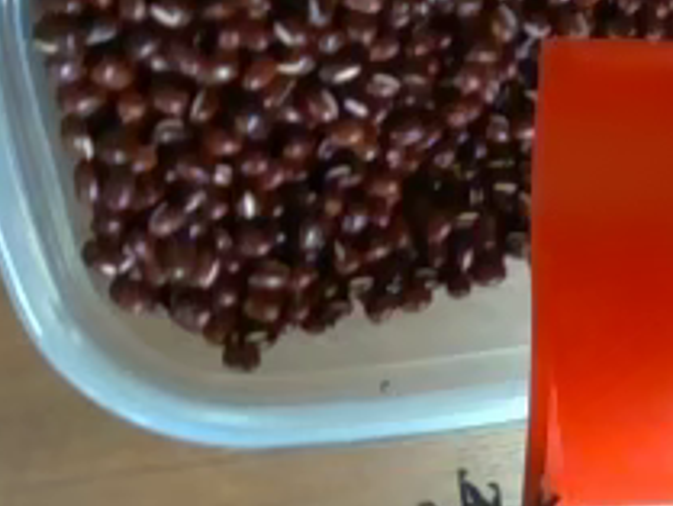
Operator: Along the viewing direction, how far away is pixel column 465, row 230?
[1] 109 mm
[2] 57 mm
[3] 212 mm
Robot: [3] 212 mm
Operator: What is the depth value of pixel column 304, row 46?
[1] 186 mm
[2] 107 mm
Robot: [1] 186 mm
Operator: in the picture how much farther away pixel column 362, row 472 is than pixel column 317, row 207
[1] 268 mm
[2] 62 mm
[3] 101 mm
[4] 164 mm
Robot: [3] 101 mm
Operator: How far off is pixel column 104, row 349 from whoever took this picture?
[1] 395 mm
[2] 89 mm
[3] 187 mm
[4] 832 mm
Robot: [3] 187 mm
Operator: Estimate how far from the lens pixel column 249, row 62 is.
[1] 349 mm
[2] 185 mm
Robot: [2] 185 mm
Operator: How much distance separates the camera from pixel column 175, row 381?
[1] 106 mm
[2] 194 mm
Robot: [2] 194 mm
